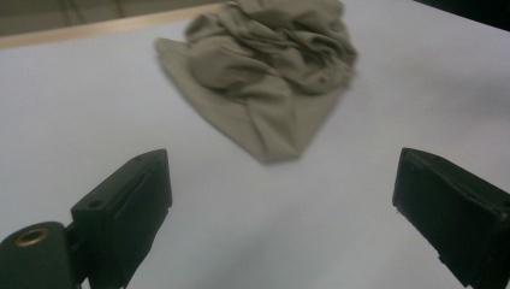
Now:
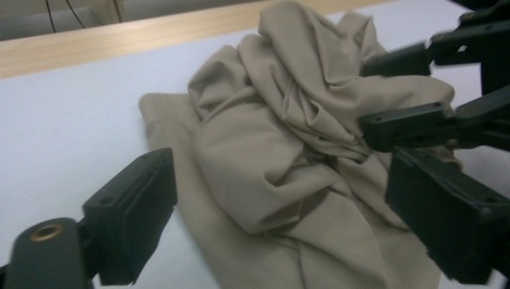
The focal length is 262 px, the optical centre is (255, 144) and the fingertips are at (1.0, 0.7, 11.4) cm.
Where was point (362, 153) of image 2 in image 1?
[285, 46]
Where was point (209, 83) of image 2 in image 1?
[196, 30]
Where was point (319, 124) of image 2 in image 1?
[256, 29]
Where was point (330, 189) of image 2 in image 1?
[266, 73]
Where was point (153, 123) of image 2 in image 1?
[163, 53]
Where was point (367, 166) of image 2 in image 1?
[288, 55]
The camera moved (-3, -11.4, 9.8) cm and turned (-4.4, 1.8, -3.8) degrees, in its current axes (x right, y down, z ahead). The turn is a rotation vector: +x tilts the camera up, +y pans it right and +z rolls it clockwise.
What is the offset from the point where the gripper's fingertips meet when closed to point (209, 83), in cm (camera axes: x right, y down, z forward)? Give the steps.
In image 1: (196, 30)
Lens distortion: small
Without the rotation = (196, 30) rotated by (4.4, -1.8, 3.8) degrees = (194, 0)
Disparity in y = 0 − 83 = -83 px
Pixels from centre = 0 − 144 = -144 px
Depth = (focal length × move down − pixels from centre × move ahead) / disparity = (262 × (-11.4) − (-144) × 9.8) / (-83) = (-2986.8 − (-1411.2)) / (-83) = -1575.6 / (-83) = 19.0 cm
Right of the camera = (x − centre x) × depth / focal length = (209 − 255) × 19.0 / 262 = -3.3 cm
Down from the camera = (y − centre y) × depth / focal length = (83 − 144) × 19.0 / 262 = -4.4 cm
From the fingertips = (right, down, depth) − fingertips = (-3.3, -4.4, 19.0) − (1.0, 0.7, 11.4) = (-4.3, -5.1, 7.6) cm
If I closed now, would that point be between the fingertips? no
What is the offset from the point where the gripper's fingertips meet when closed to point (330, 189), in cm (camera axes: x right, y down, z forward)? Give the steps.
In image 1: (266, 73)
Lens distortion: small
Without the rotation = (266, 73) rotated by (4.4, -1.8, 3.8) degrees = (263, 52)
Disparity in y = 52 − 189 = -137 px
Pixels from centre = 52 − 144 = -92 px
Depth = (focal length × move down − pixels from centre × move ahead) / disparity = (262 × (-11.4) − (-92) × 9.8) / (-137) = (-2986.8 − (-901.6)) / (-137) = -2085.2 / (-137) = 15.2 cm
Right of the camera = (x − centre x) × depth / focal length = (330 − 255) × 15.2 / 262 = 4.4 cm
Down from the camera = (y − centre y) × depth / focal length = (189 − 144) × 15.2 / 262 = 2.6 cm
From the fingertips = (right, down, depth) − fingertips = (4.4, 2.6, 15.2) − (1.0, 0.7, 11.4) = (3.4, 1.9, 3.8) cm
If I closed now, would that point be between the fingertips? no
